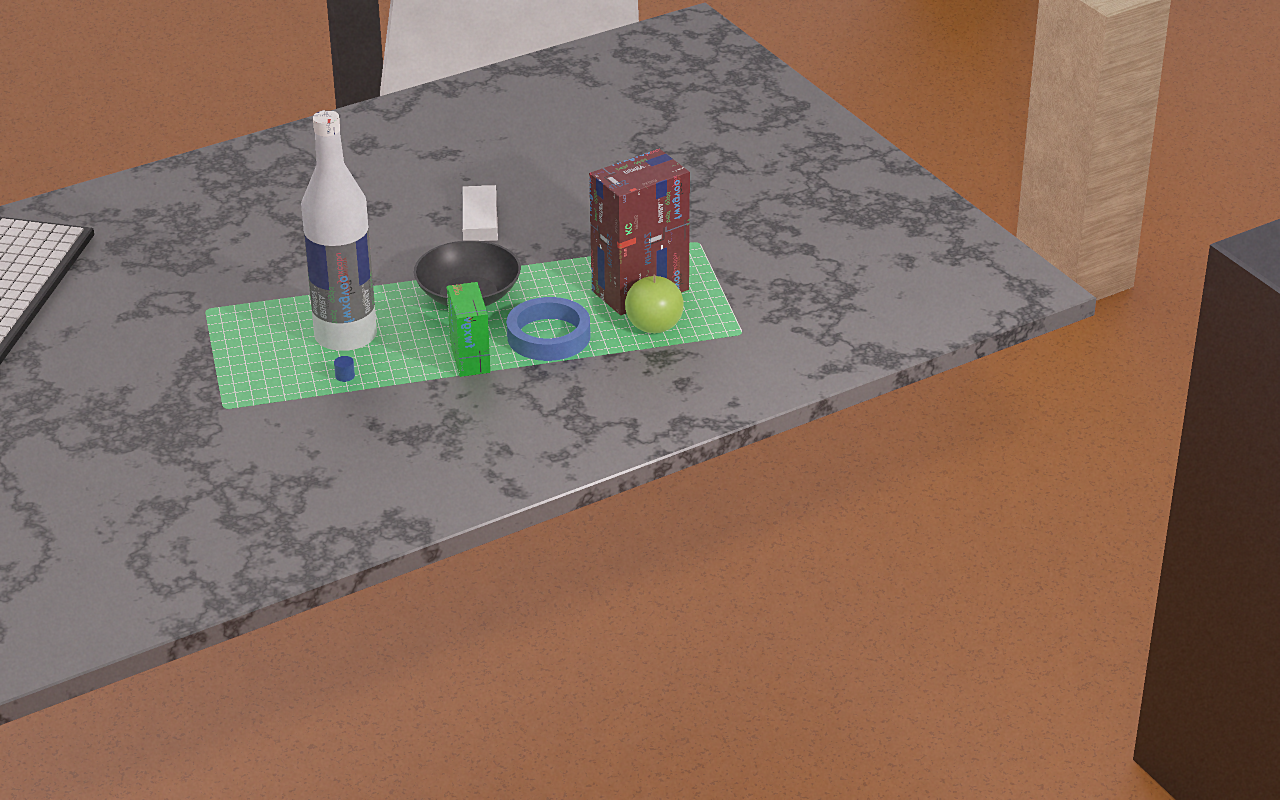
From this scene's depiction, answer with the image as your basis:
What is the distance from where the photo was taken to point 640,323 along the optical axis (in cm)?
307.6

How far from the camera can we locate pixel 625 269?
10.167ft

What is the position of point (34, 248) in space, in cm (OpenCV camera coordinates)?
(-76.4, -19.1, 323.5)

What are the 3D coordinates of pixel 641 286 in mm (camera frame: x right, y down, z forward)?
(2, -136, 3075)

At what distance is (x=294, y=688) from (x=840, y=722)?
0.81 meters

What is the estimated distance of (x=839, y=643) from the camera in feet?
12.66

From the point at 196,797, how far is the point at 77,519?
0.89 metres

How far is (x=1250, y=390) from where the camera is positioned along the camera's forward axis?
3.15 m

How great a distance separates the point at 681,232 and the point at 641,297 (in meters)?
0.11

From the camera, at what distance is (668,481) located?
4.18m

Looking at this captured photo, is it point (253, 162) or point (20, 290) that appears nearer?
point (20, 290)

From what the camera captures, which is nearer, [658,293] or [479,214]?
[658,293]

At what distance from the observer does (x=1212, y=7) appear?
5.48 metres

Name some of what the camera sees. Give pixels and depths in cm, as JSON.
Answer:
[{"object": "bottle", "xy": [337, 246], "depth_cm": 299.1}, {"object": "cap", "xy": [344, 368], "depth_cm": 301.6}]

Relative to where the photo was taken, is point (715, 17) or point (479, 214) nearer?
point (479, 214)

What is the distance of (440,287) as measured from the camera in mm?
3178

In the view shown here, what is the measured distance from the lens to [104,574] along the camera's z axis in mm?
2749

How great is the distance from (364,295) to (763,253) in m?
0.53
